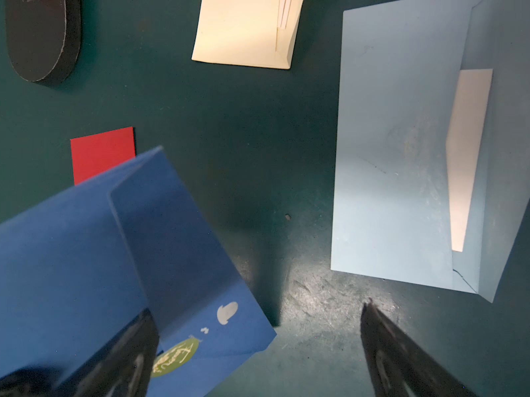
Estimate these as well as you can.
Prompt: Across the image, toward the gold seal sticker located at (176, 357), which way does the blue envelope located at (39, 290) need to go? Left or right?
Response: right

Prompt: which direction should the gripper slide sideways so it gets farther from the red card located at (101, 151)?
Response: right

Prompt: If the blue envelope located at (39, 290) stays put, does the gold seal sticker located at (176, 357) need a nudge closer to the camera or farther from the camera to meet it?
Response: closer

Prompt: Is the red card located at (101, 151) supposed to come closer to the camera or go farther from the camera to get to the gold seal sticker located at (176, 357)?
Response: closer

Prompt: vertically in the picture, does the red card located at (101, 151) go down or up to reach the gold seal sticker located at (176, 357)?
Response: down

